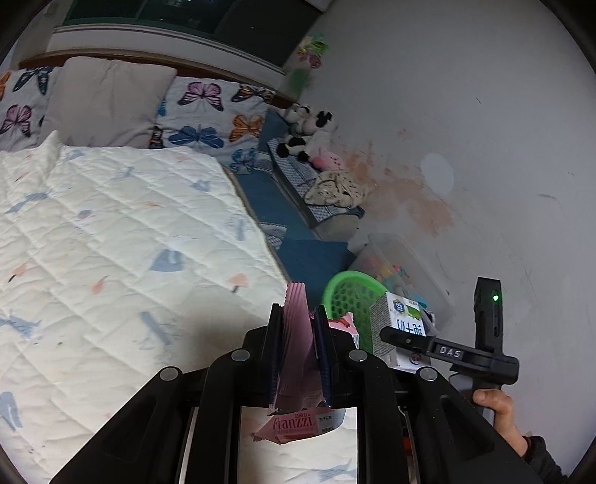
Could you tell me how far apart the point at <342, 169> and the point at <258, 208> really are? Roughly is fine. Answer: 0.50 m
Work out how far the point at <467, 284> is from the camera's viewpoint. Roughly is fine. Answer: 0.77 m
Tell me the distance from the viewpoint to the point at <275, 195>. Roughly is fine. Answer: 1.22 m
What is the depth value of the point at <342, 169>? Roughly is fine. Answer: 1.20 m
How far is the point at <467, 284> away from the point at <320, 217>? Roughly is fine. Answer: 0.72 m
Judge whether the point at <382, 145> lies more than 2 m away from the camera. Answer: No
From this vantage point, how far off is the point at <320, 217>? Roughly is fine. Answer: 1.05 m
